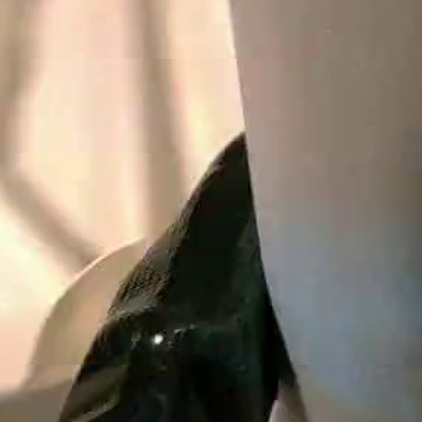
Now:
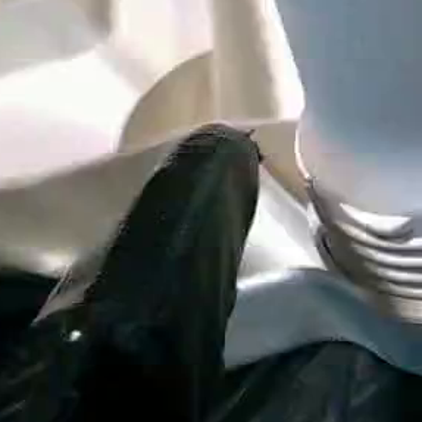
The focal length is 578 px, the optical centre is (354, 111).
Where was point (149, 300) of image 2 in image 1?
on the gripper
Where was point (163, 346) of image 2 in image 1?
on the gripper
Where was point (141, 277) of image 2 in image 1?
on the gripper
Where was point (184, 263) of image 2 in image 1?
on the gripper
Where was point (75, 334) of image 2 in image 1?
on the gripper
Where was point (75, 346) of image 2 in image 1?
on the gripper
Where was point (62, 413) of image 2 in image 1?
on the gripper
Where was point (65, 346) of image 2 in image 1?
on the gripper
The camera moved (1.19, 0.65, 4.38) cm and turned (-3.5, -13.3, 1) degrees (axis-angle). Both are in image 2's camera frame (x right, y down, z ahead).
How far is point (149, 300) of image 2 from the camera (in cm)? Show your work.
In image 1: it moves with the camera, so can't triangulate
Depth by eye ≈ 5.9 cm
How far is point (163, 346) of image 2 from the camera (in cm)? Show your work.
In image 1: it moves with the camera, so can't triangulate
Depth by eye ≈ 6.0 cm
